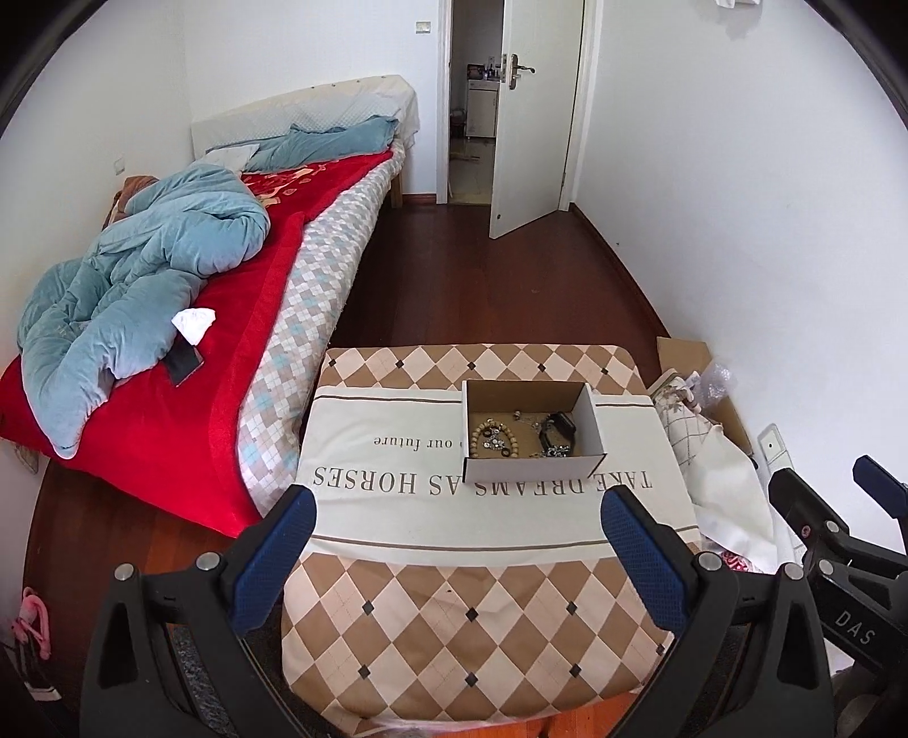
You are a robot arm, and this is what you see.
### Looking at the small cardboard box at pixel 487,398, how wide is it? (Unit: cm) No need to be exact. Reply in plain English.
To fit around the small cardboard box at pixel 487,398, the fingers should spread 14 centimeters.

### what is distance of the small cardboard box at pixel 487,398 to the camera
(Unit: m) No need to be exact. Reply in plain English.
From where the picture was taken, the small cardboard box at pixel 487,398 is about 0.50 meters away.

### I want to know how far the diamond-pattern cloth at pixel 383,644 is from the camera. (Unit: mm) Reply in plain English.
Measured from the camera, the diamond-pattern cloth at pixel 383,644 is 309 millimeters away.

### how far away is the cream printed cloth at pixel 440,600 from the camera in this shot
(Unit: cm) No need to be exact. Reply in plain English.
The camera is separated from the cream printed cloth at pixel 440,600 by 35 centimeters.

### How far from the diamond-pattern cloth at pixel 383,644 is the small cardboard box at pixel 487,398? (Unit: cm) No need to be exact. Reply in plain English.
The segment joining the small cardboard box at pixel 487,398 and the diamond-pattern cloth at pixel 383,644 has a length of 36 centimeters.

